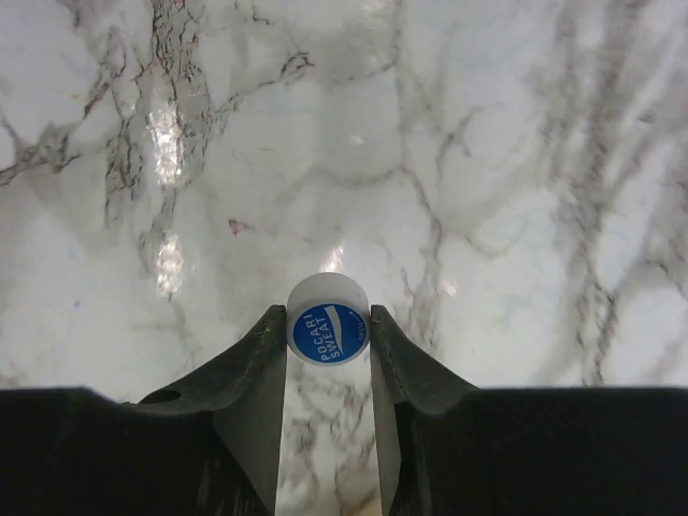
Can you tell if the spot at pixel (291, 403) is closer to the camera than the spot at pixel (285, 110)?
Yes
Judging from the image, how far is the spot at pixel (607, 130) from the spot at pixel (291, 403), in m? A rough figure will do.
0.18 m
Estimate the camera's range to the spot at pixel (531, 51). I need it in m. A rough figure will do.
0.17 m
